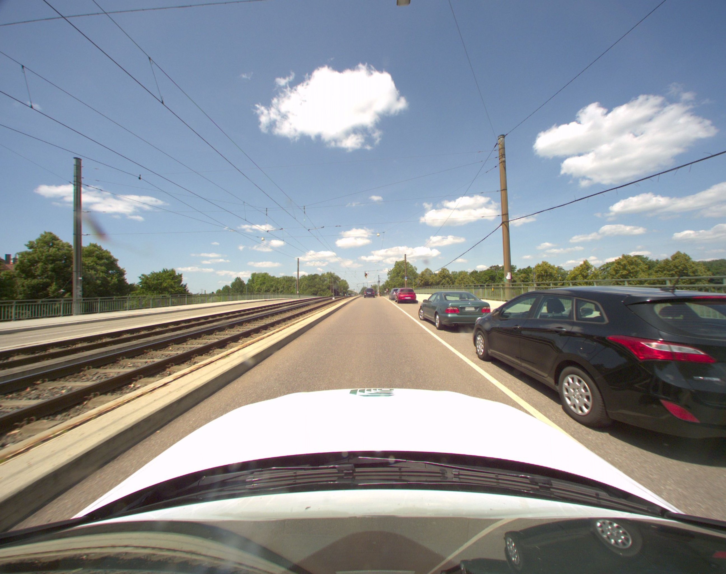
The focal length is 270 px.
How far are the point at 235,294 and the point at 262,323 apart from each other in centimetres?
3430

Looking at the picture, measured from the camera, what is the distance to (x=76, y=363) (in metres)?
5.33

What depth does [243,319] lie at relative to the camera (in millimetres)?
12256

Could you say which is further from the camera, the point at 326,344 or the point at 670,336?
the point at 326,344

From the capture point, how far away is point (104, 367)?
5.16 meters

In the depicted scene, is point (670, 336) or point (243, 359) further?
point (243, 359)

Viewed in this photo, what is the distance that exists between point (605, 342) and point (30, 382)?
25.1 ft

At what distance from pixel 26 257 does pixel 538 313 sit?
198ft

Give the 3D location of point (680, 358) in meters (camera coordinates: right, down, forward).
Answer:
(2.64, 0.61, 2.30)

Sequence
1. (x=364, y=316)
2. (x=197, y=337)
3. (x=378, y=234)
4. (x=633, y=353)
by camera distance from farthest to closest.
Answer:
(x=378, y=234) → (x=364, y=316) → (x=197, y=337) → (x=633, y=353)

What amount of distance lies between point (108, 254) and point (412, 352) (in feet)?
254

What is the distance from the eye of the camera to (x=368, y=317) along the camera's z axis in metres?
13.8

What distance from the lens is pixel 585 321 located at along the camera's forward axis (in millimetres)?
3048

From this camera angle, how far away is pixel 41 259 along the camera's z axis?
36.9 meters

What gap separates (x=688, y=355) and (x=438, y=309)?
7207 mm

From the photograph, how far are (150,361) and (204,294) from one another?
1297 inches

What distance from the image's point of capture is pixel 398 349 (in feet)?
22.0

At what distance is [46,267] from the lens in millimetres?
36590

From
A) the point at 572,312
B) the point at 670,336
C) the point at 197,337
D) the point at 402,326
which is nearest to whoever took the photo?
the point at 670,336

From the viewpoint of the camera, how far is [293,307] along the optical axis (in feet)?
65.3

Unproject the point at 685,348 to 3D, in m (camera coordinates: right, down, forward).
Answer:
(2.71, 0.54, 2.33)

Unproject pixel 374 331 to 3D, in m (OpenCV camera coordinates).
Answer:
(0.21, 1.57, 9.39)

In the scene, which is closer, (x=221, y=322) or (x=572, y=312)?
(x=572, y=312)
